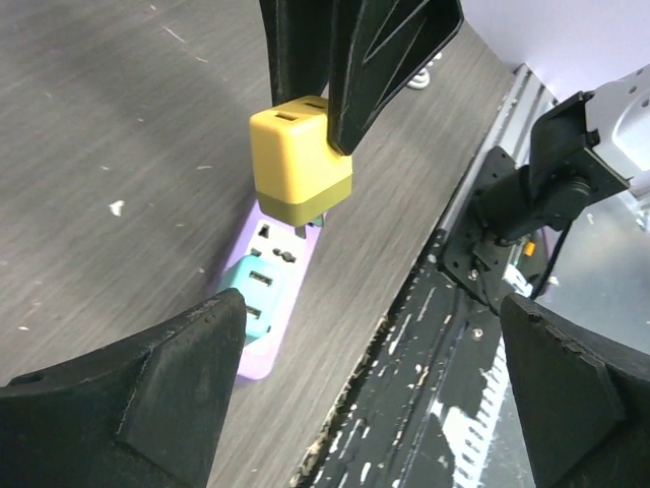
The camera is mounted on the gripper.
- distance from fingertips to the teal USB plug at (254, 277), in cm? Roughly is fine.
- Estimated at 10 centimeters.
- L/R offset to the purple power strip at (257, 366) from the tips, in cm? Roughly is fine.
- My estimate is 7 centimeters left.
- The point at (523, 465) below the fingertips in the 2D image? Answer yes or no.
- Yes.
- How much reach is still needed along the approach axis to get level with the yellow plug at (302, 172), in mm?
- Roughly 52 millimeters.
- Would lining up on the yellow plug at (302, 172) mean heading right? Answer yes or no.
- No
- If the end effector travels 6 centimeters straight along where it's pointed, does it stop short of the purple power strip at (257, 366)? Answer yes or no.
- No
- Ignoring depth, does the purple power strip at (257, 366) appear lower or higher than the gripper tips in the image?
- The purple power strip at (257, 366) is lower in the image.
